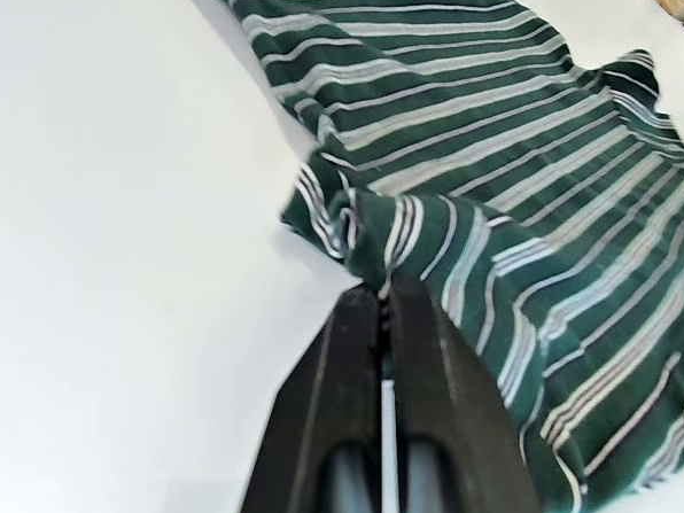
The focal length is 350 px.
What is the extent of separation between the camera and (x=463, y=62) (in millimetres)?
265

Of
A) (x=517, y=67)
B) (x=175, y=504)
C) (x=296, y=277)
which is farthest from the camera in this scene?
(x=517, y=67)

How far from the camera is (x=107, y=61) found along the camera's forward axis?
6.74 inches

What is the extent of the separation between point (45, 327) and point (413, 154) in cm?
18.0

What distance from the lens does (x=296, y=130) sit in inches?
7.31

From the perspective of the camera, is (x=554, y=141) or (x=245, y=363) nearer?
(x=245, y=363)

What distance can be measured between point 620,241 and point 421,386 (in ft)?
0.782

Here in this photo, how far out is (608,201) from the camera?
242 mm

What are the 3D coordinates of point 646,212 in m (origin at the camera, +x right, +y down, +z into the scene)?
(0.224, -0.032, 0.249)

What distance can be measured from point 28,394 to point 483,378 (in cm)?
12.9

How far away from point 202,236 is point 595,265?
213mm

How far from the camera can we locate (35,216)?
12.9 centimetres

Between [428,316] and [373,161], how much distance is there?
0.427 ft

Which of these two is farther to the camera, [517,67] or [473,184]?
[517,67]

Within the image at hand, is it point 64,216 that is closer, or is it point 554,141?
point 64,216

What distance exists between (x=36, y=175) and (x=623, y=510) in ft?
0.920

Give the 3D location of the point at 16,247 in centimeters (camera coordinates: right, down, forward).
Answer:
(-11.1, -0.3, 12.2)

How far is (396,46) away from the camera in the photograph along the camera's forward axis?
0.254 meters

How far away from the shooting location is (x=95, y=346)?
116 millimetres

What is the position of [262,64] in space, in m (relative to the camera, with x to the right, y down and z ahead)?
(-0.043, -0.104, 0.196)

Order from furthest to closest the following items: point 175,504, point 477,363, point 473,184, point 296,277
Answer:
point 473,184 > point 296,277 > point 175,504 > point 477,363

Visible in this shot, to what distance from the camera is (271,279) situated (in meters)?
0.145

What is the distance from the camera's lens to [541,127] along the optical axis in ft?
0.850
